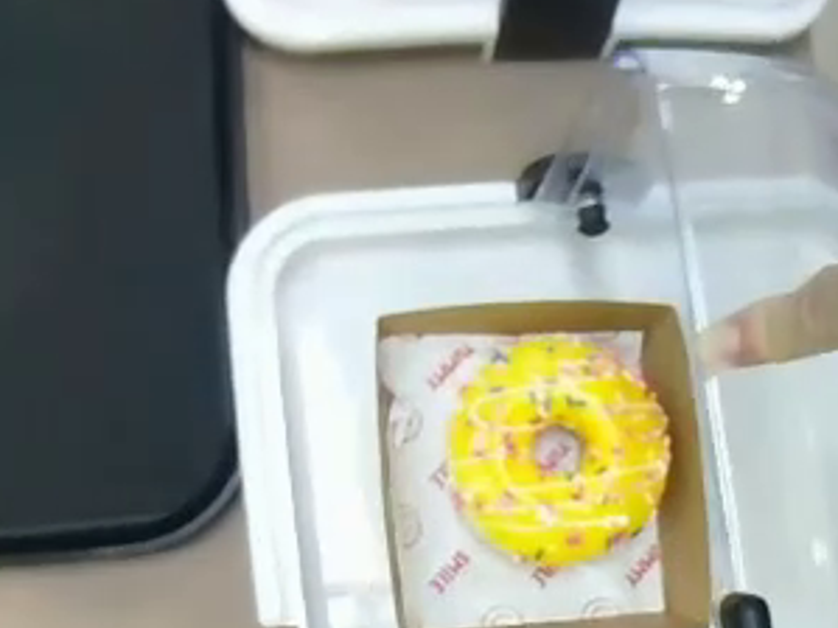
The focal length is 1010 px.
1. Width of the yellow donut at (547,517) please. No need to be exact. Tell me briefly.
Just about 9 cm.
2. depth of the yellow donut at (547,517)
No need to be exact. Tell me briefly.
Around 40 cm.
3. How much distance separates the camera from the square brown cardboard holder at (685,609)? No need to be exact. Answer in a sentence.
Its depth is about 42 cm.
